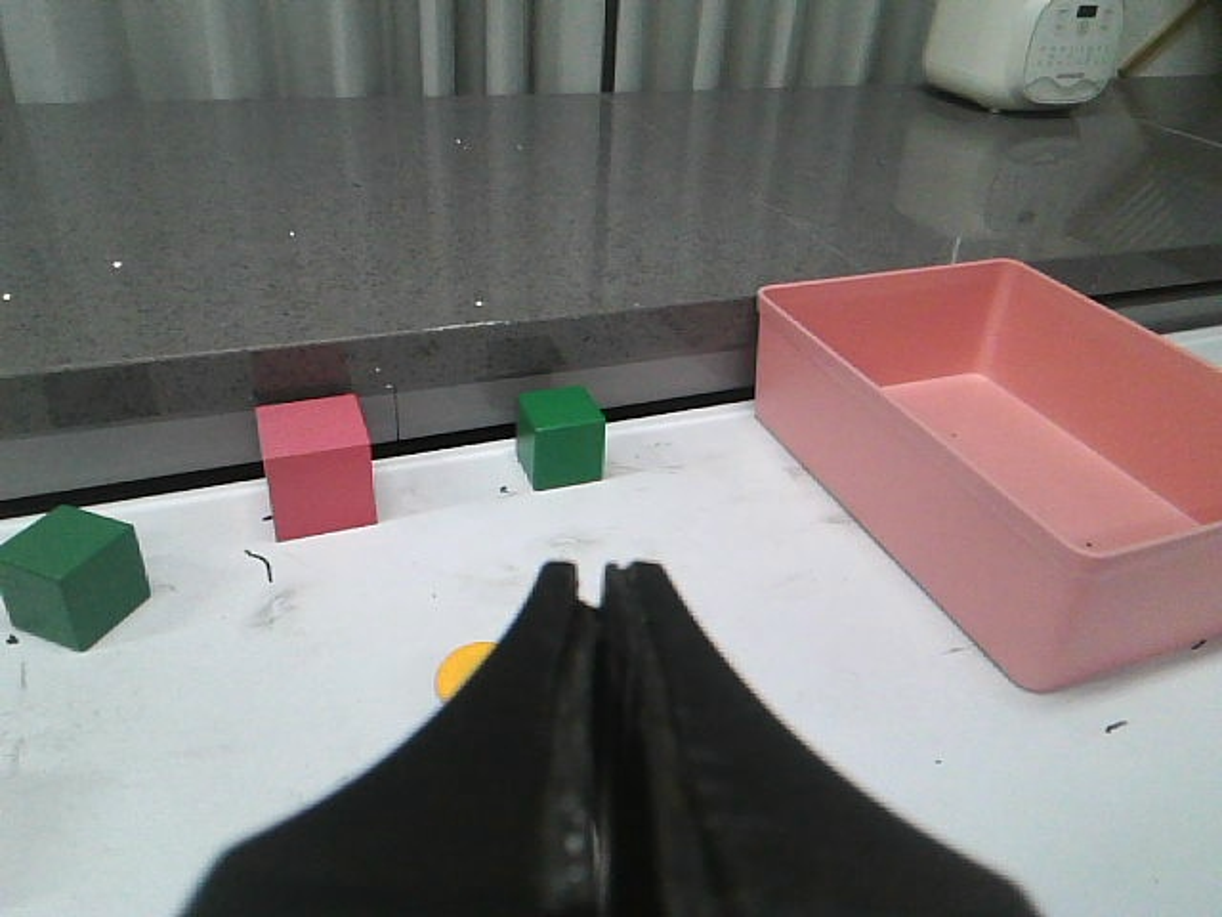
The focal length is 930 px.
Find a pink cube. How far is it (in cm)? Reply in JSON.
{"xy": [312, 440], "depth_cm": 54.3}
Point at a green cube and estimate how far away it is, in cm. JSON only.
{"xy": [73, 577], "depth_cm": 46.0}
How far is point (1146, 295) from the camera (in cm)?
86.1
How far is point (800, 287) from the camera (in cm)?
67.4
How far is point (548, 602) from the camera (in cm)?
10.7
